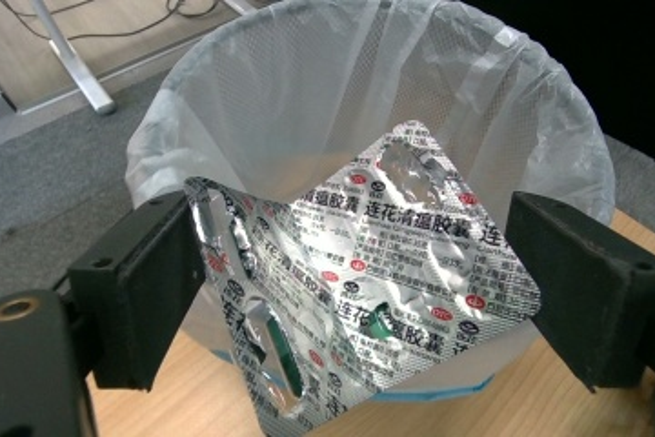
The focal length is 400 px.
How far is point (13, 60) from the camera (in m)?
1.559
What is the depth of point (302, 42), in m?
0.269
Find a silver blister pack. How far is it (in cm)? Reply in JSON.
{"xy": [370, 281], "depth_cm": 8.9}
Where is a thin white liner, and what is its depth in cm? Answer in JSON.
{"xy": [324, 101], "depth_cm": 31.1}
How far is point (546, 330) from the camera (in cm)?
9.0
